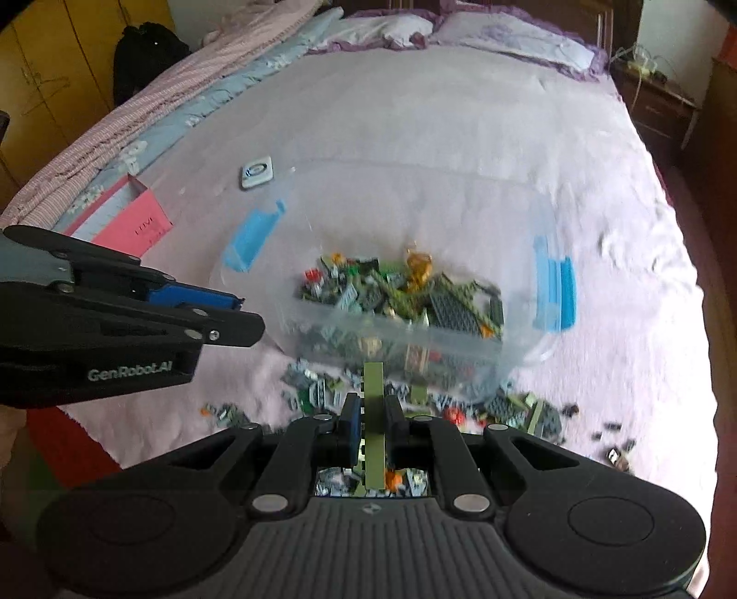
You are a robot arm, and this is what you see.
Q: I want to know how far the spot near (134, 221) is from the camera. Round it. Say it as you would aloud.
A: forty-seven centimetres
Q: Give me the range from the camera to the long olive-green brick near (374, 414). Round it. Say it as you would aloud.
A: twelve centimetres
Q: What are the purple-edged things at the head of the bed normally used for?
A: Resting your head on while sleeping
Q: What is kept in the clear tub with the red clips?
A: The clips on the clear tub are blue, not red, and it holds a jumble of small toy building pieces.
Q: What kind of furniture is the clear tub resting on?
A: It is resting on a bed covered with a pale sheet.
Q: Could you work out the distance between point (452, 461) and the spot near (134, 221)? Round it. Say it as you would aloud.
A: sixty-two centimetres
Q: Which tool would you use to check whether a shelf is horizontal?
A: A spirit level
